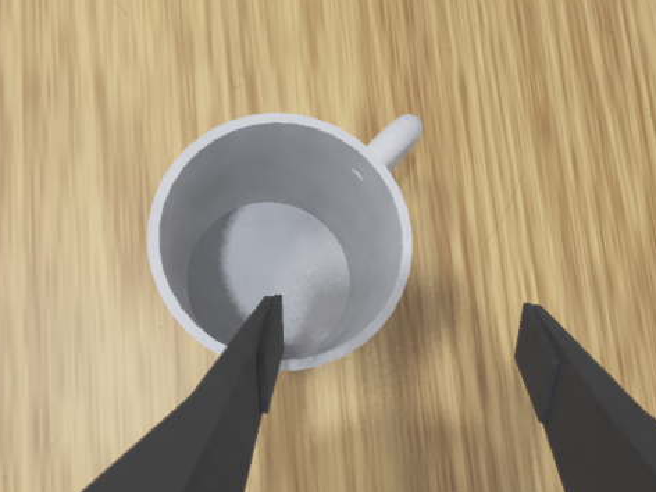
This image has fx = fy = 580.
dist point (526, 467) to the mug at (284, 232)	15.5 centimetres
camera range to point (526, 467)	25.8 centimetres
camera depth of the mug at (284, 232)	26.0 centimetres
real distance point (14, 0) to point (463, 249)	22.8 centimetres
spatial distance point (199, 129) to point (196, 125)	0.2 centimetres
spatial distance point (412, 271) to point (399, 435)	7.5 centimetres
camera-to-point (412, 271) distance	26.9 centimetres
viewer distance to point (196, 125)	26.8 centimetres
